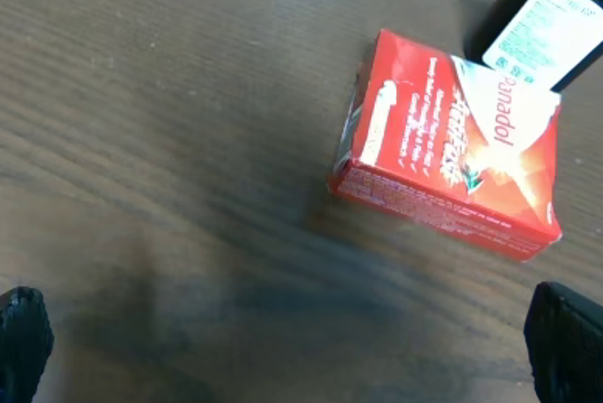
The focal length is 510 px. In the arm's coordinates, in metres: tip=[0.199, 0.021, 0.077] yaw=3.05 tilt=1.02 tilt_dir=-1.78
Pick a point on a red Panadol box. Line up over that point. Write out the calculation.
Red Panadol box: at (446, 154)
Going straight down, the gripper lands at: (220, 369)
Offset right in the picture ≈ 0.079 m
Offset up in the picture ≈ 0.073 m
Picture right, in the arm's axes = (cos(yaw), sin(yaw)) = (cos(3.05), sin(3.05)) = (-0.996, 0.091)
Picture up, in the arm's axes = (-sin(yaw), cos(yaw)) = (-0.091, -0.996)
Move = offset right · picture right + offset up · picture up = 0.079 · (-0.996, 0.091) + 0.073 · (-0.091, -0.996) = (-0.085, -0.066) m
New position = tip + move = (0.199, 0.021) + (-0.085, -0.066) = (0.114, -0.045) m
Length of the move = √((-0.085)² + (-0.066)²) = 0.108 m
Lined up before moving (within 0.02 m)? 0.108 ≥ 0.02, so no
